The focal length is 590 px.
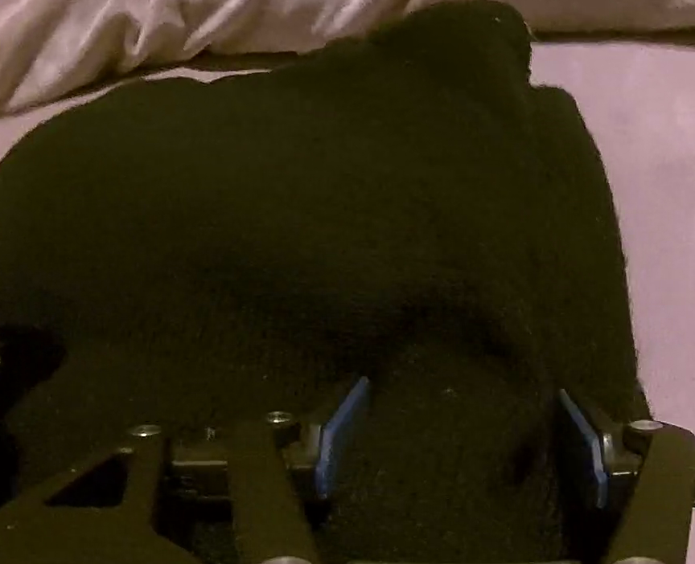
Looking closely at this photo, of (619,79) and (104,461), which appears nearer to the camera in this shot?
(104,461)

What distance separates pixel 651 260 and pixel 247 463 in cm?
19.6

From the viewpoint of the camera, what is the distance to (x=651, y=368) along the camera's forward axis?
0.596ft

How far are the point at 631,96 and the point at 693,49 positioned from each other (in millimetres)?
112

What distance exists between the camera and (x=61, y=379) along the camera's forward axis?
14.5 cm

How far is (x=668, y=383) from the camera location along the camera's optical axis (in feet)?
0.575

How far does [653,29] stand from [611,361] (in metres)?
0.376

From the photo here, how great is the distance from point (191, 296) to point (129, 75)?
15.99 inches

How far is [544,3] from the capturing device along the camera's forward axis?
39.2 cm

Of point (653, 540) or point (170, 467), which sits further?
point (170, 467)

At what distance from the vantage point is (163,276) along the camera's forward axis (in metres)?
0.158

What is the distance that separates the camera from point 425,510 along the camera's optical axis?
113 millimetres

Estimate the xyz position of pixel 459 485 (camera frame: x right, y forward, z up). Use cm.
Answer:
(2.1, 11.5, -4.1)

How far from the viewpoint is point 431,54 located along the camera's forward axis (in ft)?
0.635

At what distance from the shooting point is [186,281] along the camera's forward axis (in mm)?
156

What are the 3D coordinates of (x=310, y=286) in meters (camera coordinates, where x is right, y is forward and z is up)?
(-0.009, 0.146, -0.001)

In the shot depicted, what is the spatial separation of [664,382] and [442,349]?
0.095 meters

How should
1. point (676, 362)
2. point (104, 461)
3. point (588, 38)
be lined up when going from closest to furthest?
point (104, 461), point (676, 362), point (588, 38)

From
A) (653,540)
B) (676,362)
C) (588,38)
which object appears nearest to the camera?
(653,540)

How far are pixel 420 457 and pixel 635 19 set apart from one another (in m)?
0.406

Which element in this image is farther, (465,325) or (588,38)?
(588,38)

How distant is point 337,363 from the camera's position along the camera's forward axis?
0.458 ft

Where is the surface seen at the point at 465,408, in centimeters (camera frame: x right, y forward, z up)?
(2.5, 12.4, -2.7)
